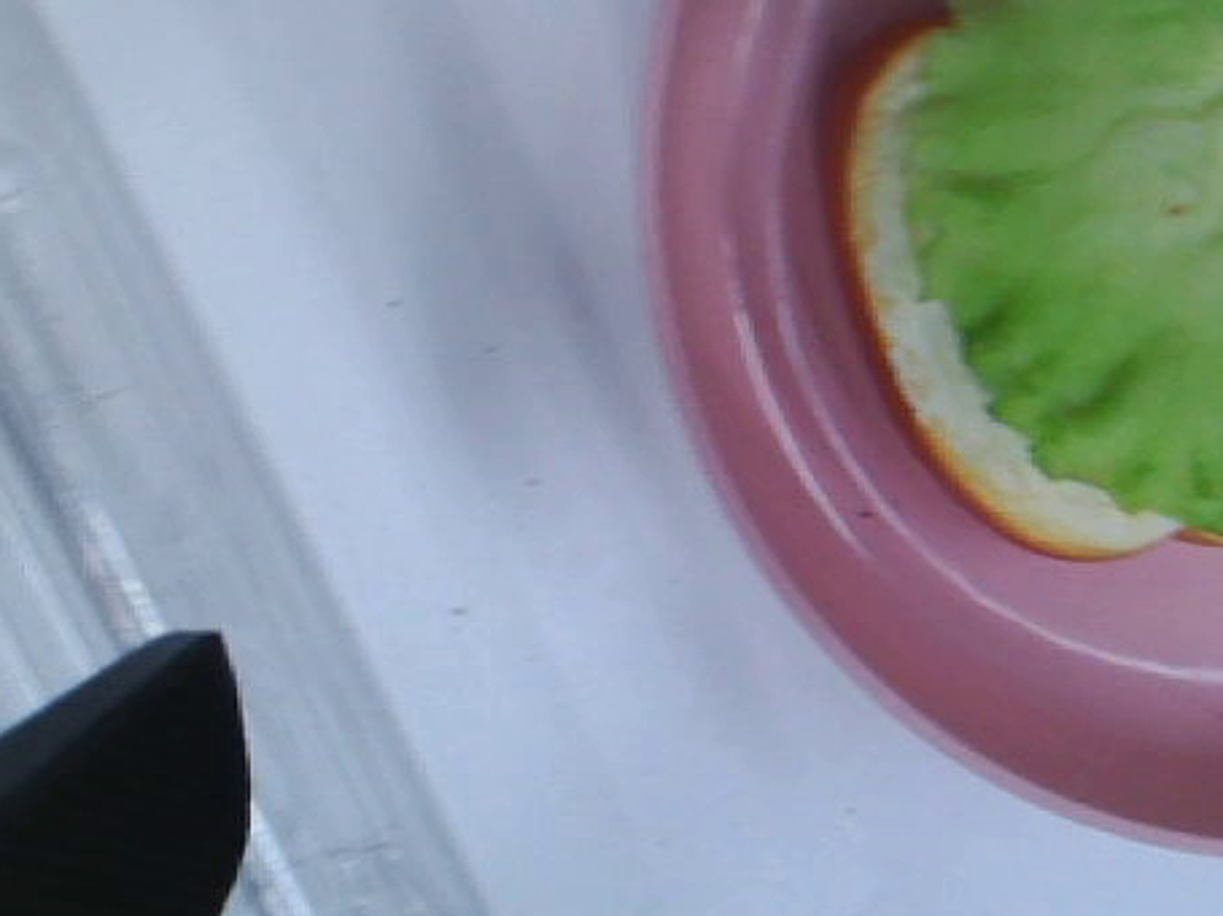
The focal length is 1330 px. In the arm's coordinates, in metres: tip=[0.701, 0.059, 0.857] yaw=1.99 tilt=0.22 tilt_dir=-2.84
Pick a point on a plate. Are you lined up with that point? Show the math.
Plate: pixel (1113, 691)
Spot straight below the gripper: (737, 468)
Offset right in the picture ~ 0.068 m
Offset up in the picture ~ -0.041 m
Picture right, in the arm's axes = (cos(yaw), sin(yaw)) = (cos(1.99), sin(1.99)) = (-0.407, 0.913)
Picture up, in the arm's axes = (-sin(yaw), cos(yaw)) = (-0.913, -0.407)
Move = offset right * picture right + offset up * picture up = 0.068 * (-0.407, 0.913) + (-0.041) * (-0.913, -0.407) = (0.010, 0.079) m
Target = tip + move = (0.701, 0.059) + (0.010, 0.079) = (0.711, 0.138) m
Length of the move = sqrt(0.010**2 + 0.079**2) = 0.080 m
Lined up (within 0.02 m)? 0.080 >= 0.02, so no
